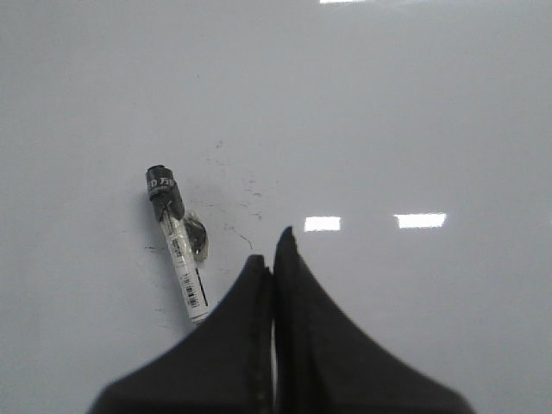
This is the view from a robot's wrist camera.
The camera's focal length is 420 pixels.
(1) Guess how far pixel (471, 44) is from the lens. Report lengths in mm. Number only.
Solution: 353
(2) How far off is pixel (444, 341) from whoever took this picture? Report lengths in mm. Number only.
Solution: 315
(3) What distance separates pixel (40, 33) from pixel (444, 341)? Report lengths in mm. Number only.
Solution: 404
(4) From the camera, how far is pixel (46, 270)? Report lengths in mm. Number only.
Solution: 321
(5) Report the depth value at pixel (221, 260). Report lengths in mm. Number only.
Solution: 324
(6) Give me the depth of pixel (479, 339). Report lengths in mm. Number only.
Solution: 316
